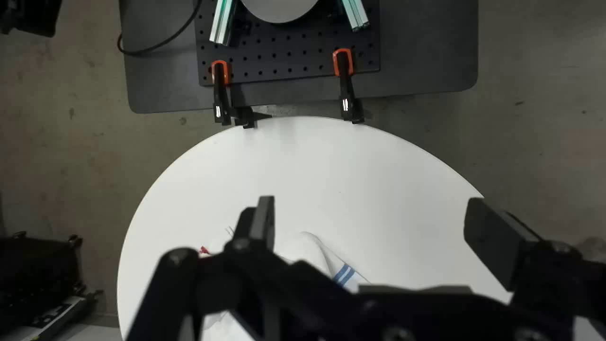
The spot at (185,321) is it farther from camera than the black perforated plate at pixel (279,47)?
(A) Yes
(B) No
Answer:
(B)
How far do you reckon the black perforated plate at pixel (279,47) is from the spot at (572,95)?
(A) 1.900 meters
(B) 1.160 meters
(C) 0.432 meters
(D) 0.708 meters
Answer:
(B)
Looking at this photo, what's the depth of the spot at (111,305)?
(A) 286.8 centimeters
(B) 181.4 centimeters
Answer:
(B)
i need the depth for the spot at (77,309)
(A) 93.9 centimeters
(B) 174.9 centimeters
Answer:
(B)
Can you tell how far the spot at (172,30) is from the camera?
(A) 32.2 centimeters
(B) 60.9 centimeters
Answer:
(B)
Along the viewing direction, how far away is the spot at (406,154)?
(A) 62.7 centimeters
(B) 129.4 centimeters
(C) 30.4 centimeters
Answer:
(A)
